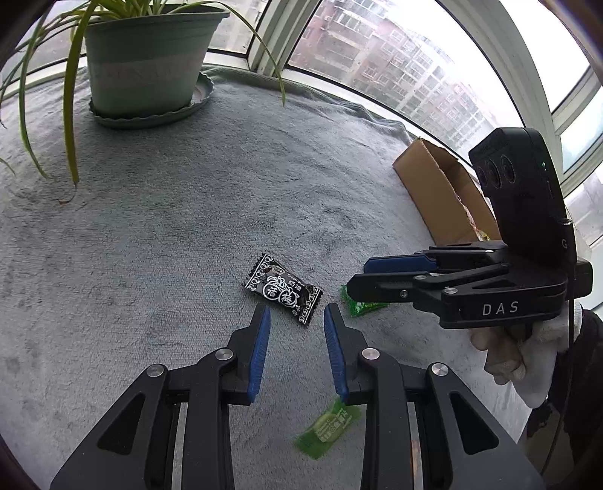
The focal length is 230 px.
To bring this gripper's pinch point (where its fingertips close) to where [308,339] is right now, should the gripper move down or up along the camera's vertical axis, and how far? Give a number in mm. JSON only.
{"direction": "down", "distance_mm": 24}

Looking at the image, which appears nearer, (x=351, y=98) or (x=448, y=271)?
(x=448, y=271)

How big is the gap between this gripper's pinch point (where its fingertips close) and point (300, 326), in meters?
0.024

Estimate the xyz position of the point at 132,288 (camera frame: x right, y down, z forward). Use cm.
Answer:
(-10.0, 2.3, 11.4)

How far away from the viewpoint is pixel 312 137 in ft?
0.855

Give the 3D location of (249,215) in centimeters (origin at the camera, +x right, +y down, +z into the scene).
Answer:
(-3.6, -2.6, 17.2)

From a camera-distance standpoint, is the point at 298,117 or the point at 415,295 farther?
the point at 298,117

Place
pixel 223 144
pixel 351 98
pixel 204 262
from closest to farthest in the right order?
1. pixel 204 262
2. pixel 223 144
3. pixel 351 98

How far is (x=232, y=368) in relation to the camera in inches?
2.88

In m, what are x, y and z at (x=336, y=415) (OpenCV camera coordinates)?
(0.026, 0.109, 0.123)

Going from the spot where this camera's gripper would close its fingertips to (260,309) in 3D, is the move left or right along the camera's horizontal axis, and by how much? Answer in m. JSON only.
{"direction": "left", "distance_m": 0.018}

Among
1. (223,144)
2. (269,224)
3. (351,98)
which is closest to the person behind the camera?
(269,224)

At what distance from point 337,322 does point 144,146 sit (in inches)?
8.17

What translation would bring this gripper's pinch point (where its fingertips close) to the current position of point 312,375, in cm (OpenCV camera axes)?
(1.1, 4.7, 0.5)

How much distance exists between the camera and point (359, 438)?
0.122 metres

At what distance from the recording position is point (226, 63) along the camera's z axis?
10.33 inches

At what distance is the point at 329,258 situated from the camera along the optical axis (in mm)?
185

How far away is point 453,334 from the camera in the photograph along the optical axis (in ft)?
0.687

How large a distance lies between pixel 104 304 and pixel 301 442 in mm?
147

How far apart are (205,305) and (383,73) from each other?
1.616 feet

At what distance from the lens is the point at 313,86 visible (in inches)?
12.93

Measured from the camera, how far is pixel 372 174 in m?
0.275

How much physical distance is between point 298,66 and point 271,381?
1.477 ft

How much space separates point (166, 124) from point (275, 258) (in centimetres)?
17.5

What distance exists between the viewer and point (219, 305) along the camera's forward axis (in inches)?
5.25

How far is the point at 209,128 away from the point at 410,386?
25.2cm

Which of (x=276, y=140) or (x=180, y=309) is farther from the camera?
(x=276, y=140)
